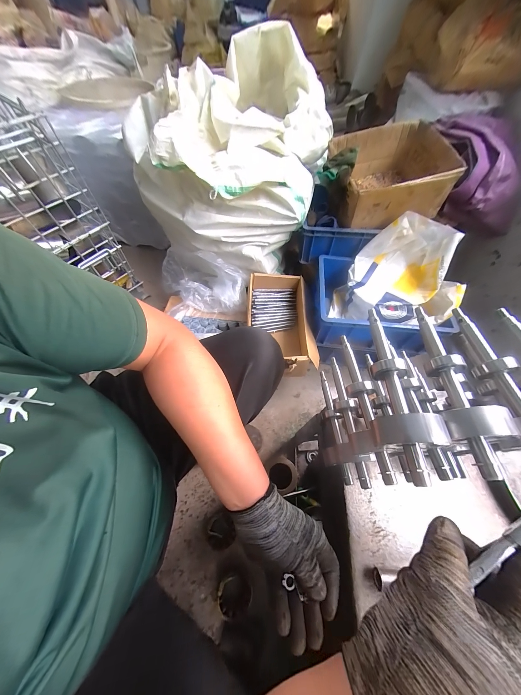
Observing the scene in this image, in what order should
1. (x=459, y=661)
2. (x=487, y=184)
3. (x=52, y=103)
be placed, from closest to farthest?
(x=459, y=661), (x=487, y=184), (x=52, y=103)

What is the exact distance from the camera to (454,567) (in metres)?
0.163

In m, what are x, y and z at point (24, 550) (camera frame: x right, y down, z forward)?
(-0.193, 0.166, 0.185)

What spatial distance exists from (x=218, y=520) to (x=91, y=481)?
0.514 metres

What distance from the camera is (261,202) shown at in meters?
0.679

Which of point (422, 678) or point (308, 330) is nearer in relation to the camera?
point (422, 678)

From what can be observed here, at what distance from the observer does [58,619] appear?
0.192 metres

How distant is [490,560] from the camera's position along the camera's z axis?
0.167 meters

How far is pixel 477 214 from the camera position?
0.763 meters

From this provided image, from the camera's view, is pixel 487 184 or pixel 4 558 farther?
pixel 487 184

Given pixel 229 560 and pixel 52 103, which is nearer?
pixel 229 560

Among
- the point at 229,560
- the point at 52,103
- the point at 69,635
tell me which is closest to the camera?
the point at 69,635

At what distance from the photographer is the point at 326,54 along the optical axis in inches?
47.43

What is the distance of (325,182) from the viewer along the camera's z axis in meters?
0.687

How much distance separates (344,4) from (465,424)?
2208 millimetres

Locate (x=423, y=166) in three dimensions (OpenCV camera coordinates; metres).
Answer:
(0.517, -0.572, 0.717)

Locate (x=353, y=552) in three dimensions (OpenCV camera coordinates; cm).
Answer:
(12.0, 26.2, 29.0)

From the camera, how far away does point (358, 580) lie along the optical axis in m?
0.275

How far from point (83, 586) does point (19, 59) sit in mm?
1969

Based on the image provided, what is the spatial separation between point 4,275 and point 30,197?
0.614 metres

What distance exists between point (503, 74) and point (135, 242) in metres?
1.580

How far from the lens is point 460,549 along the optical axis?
0.174 m

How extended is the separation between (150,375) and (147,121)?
78.6 cm
